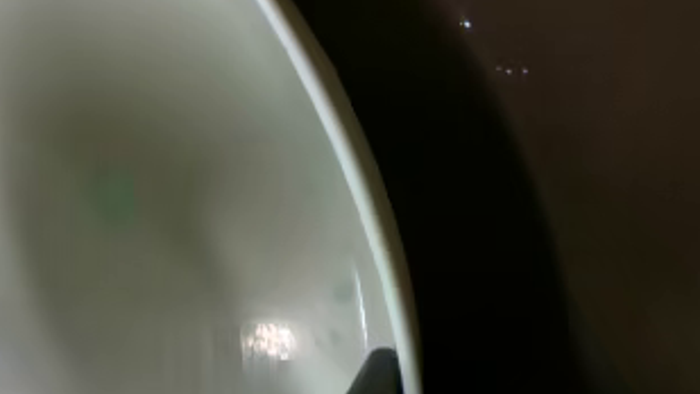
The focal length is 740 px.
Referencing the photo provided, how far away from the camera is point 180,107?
108 millimetres

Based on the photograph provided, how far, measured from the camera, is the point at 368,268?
100 millimetres

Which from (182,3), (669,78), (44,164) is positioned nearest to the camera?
(669,78)

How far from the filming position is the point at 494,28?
8.6 cm

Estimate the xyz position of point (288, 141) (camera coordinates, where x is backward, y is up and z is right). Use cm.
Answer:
(-10.1, 0.8, -0.8)

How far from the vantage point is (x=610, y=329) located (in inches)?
3.56

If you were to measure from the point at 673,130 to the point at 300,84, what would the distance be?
47 millimetres

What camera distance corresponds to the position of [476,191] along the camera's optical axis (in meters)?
0.093

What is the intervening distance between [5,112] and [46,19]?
0.019 meters

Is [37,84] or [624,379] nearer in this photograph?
[624,379]

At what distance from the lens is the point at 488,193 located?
92 millimetres

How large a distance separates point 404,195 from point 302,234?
0.016 metres

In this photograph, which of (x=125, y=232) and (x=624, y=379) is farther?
(x=125, y=232)

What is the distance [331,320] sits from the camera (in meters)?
0.105

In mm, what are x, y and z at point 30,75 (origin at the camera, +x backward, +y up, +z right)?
(-119, 19, -50)

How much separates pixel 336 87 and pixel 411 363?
0.116 feet

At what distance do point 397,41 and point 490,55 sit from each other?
12mm

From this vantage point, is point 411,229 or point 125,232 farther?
point 125,232

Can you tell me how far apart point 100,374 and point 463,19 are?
0.085 metres

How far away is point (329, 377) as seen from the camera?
10.7 centimetres

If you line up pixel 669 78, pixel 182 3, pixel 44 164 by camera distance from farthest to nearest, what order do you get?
pixel 44 164 → pixel 182 3 → pixel 669 78

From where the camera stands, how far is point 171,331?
12.0 cm

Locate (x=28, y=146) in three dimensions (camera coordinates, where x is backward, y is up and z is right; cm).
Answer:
(-12.4, 0.9, -5.2)
